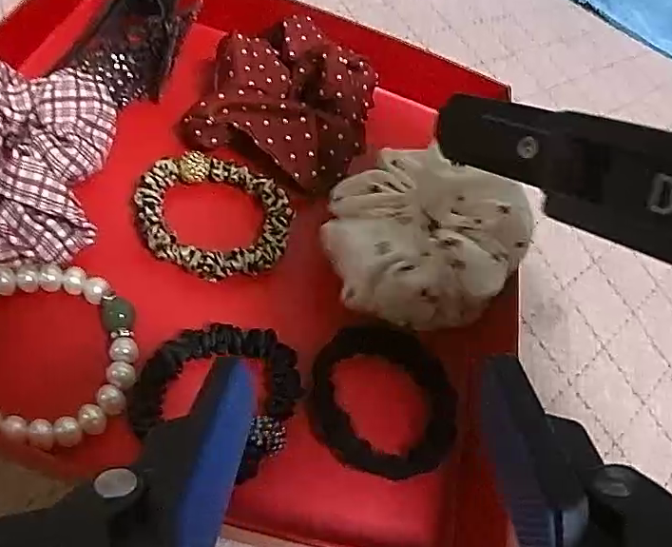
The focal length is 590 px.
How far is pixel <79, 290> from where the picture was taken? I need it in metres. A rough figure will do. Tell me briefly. Approximately 0.19 meters.
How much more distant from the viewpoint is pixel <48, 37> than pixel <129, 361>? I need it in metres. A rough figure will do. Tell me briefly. Estimated 0.06 meters.
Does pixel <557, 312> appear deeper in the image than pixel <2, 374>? Yes.
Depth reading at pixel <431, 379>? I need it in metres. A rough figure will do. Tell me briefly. Depth: 0.21 meters.
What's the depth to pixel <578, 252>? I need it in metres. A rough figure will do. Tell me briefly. Looks like 0.29 meters.
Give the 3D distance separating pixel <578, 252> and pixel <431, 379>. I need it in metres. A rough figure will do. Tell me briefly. approx 0.13 meters
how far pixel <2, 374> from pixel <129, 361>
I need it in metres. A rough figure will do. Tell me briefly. Straight line: 0.04 meters.
